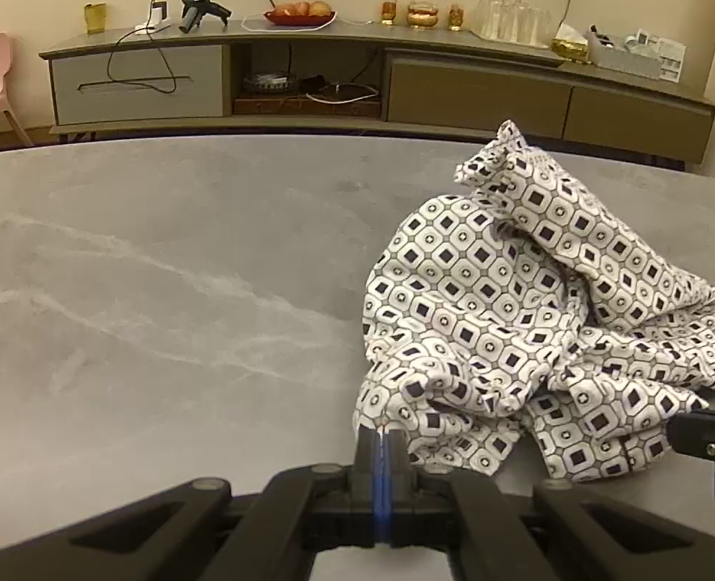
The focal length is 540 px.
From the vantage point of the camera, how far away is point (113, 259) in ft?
1.411

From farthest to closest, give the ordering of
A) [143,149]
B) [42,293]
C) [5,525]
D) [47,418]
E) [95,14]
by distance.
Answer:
1. [95,14]
2. [143,149]
3. [42,293]
4. [47,418]
5. [5,525]

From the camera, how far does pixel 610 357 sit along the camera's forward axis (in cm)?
27.7

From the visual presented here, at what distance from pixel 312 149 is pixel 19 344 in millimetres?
417

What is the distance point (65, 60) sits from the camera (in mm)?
1478

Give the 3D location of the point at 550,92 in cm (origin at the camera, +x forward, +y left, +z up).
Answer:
(155.9, -60.2, 63.9)

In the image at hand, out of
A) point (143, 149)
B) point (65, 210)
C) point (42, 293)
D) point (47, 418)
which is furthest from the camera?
point (143, 149)

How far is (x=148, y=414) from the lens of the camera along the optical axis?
0.974 feet

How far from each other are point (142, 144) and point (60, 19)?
1.590 meters

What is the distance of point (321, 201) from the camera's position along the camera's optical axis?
528 mm

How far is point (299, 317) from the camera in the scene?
37.8 cm

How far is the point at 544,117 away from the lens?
1.609m

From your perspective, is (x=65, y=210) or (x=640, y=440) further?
(x=65, y=210)

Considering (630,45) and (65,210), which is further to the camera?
(630,45)

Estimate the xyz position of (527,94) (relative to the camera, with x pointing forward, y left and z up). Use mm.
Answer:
(1569, -527, 629)

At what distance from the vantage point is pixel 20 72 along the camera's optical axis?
1.759m

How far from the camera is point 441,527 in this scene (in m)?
0.094

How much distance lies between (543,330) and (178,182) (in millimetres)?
429

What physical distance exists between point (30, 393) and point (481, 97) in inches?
61.69

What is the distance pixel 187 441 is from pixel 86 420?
6.7 cm

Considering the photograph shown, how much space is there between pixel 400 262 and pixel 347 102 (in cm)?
147.4

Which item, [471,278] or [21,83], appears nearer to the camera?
[471,278]

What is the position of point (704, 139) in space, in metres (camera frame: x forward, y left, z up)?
(1.592, -1.230, 0.567)
